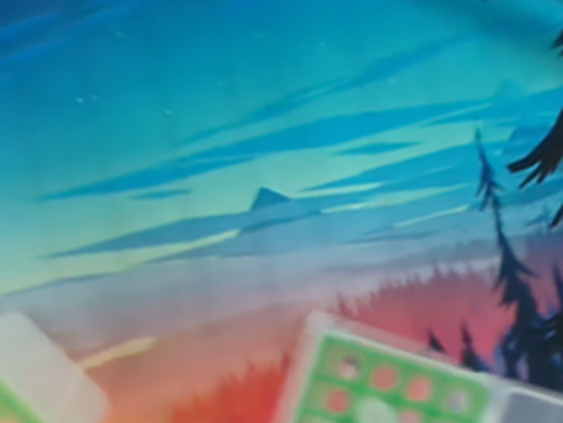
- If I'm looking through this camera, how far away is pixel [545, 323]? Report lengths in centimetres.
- around 57.6cm
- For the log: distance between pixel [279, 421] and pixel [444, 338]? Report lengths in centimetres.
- around 11.4cm
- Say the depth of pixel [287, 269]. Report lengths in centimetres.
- around 57.1cm
